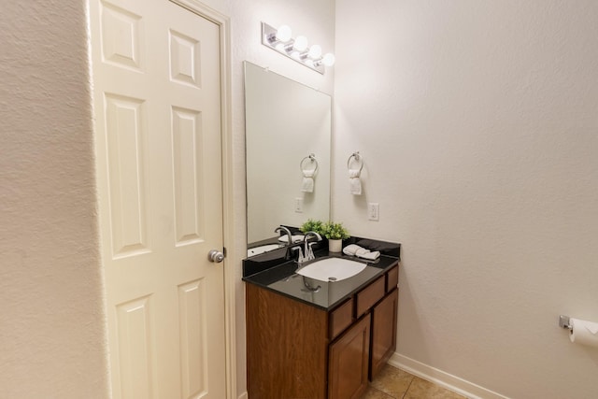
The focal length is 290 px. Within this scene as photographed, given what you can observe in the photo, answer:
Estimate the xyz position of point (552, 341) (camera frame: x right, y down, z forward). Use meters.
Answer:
(1.34, 0.75, 1.53)

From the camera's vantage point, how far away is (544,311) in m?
1.54

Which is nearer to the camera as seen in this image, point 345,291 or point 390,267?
point 345,291

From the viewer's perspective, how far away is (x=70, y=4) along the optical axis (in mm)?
435

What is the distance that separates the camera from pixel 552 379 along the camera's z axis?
1.55 m

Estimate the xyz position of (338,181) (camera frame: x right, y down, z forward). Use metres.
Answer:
(0.31, -0.14, 2.26)

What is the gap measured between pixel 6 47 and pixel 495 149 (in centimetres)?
194

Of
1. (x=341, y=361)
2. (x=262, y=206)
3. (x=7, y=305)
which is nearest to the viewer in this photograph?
(x=7, y=305)

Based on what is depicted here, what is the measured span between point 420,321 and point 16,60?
7.28 feet

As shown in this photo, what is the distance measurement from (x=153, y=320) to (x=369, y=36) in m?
2.16

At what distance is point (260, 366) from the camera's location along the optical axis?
63.3 inches

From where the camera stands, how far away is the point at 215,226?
4.91 ft

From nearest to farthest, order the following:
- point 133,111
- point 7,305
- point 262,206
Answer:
point 7,305 → point 133,111 → point 262,206

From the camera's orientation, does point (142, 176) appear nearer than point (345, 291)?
Yes

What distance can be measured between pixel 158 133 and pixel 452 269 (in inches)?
71.5

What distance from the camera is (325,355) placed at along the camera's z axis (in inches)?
53.0

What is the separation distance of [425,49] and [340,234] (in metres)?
1.34

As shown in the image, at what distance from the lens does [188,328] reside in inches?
55.2

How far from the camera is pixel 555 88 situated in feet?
4.77

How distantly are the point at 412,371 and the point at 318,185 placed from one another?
145cm

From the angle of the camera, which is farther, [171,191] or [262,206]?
[262,206]

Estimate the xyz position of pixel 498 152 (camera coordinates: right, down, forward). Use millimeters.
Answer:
(1114, -261, 1616)

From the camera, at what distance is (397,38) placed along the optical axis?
1.92 m
